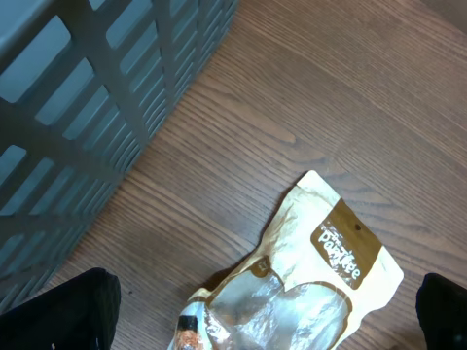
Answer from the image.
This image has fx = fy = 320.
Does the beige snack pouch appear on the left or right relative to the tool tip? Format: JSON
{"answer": "right"}

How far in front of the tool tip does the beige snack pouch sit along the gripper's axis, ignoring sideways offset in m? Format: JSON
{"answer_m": 0.15}

